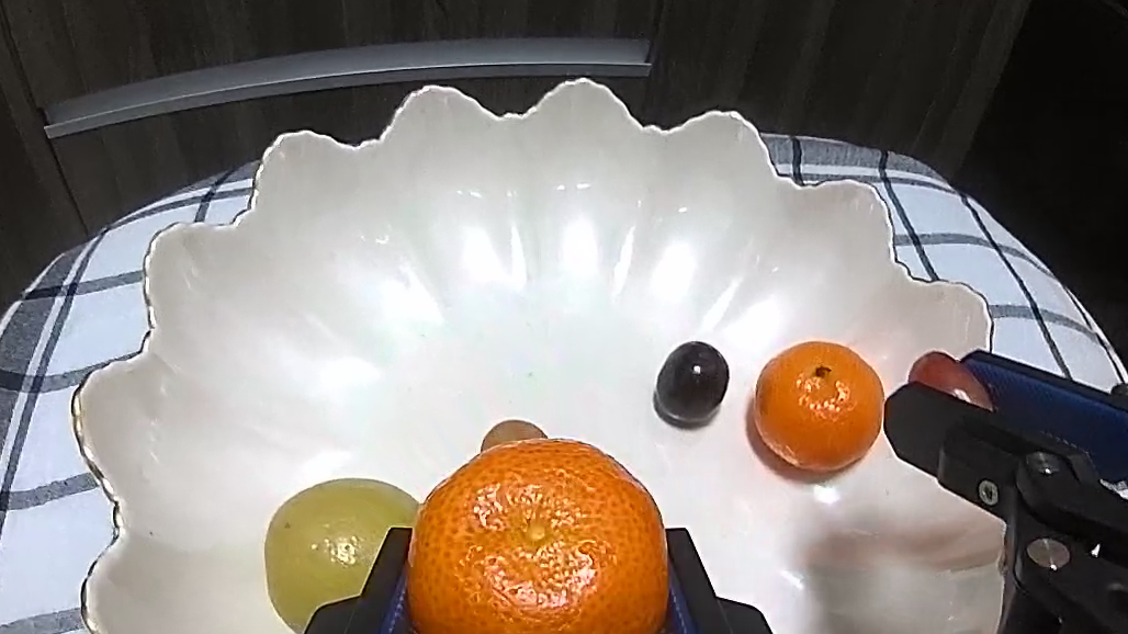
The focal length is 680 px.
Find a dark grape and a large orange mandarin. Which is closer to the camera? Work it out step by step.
Dark grape: pixel (694, 377), depth ≈ 22.5 cm
Large orange mandarin: pixel (541, 541), depth ≈ 9.2 cm
Compare the depths: 9.2 < 22.5
Answer: large orange mandarin
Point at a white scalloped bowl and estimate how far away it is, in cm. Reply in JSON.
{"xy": [443, 279], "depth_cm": 26.4}
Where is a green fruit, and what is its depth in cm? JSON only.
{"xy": [327, 531], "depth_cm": 15.6}
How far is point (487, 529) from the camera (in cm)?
9.3
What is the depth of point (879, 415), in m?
0.211
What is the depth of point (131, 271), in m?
0.272
